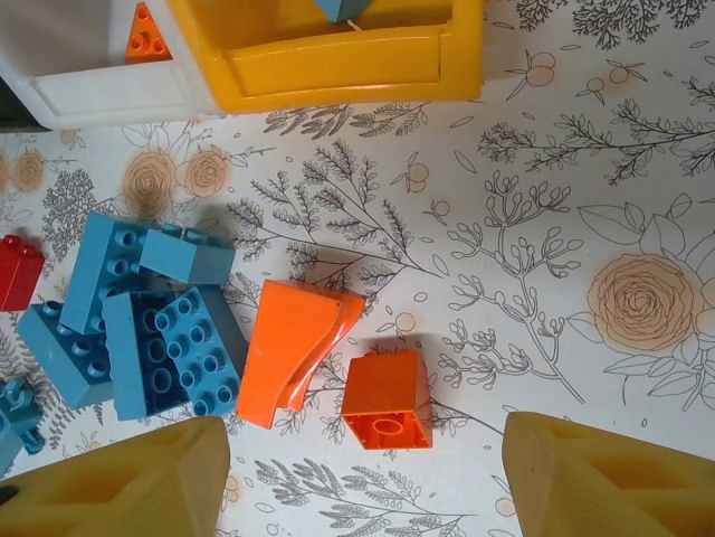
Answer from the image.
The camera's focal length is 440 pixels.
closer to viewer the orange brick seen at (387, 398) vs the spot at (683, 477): the spot at (683, 477)
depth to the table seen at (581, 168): 181 millimeters
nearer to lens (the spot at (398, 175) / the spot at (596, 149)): the spot at (596, 149)
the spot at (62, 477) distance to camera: 66 millimeters
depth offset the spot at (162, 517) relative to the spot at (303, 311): -121 millimeters
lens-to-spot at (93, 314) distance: 240 millimeters
